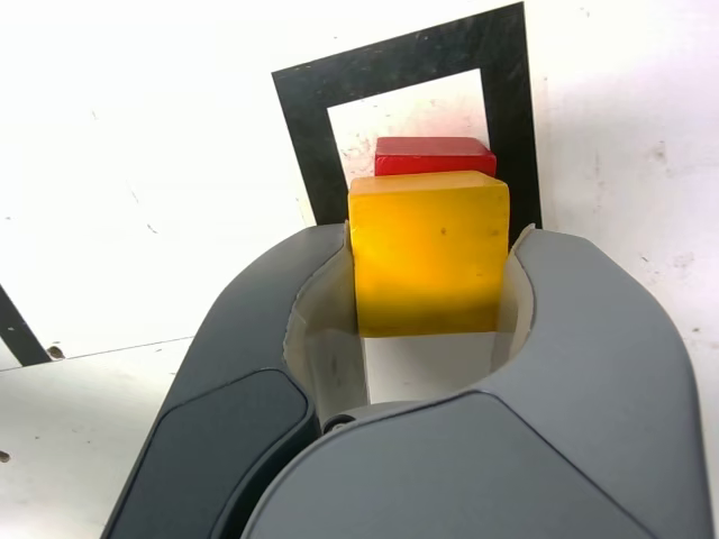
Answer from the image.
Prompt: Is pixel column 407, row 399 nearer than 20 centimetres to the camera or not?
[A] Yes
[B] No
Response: [B] No

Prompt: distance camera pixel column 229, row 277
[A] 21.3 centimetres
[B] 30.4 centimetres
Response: [A] 21.3 centimetres

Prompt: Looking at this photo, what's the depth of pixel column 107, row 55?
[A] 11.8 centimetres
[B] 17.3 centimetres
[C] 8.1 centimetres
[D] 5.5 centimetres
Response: [B] 17.3 centimetres

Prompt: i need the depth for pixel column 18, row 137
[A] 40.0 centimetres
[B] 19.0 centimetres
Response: [B] 19.0 centimetres

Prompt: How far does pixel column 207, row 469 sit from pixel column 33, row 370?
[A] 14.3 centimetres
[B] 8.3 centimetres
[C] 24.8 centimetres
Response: [C] 24.8 centimetres

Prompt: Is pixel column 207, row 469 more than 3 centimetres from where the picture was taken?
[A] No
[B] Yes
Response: [B] Yes

